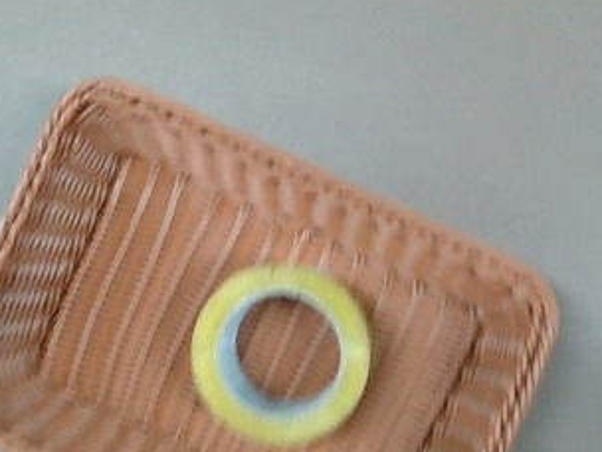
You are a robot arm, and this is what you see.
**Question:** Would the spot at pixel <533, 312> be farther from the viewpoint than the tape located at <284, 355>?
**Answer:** nope

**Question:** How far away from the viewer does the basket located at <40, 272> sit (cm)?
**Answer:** 53.0

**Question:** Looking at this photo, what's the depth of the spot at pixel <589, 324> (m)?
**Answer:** 0.512

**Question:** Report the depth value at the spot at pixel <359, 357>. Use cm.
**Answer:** 48.4

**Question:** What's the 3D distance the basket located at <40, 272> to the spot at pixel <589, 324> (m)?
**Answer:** 0.375

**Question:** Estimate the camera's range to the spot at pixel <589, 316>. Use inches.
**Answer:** 20.2

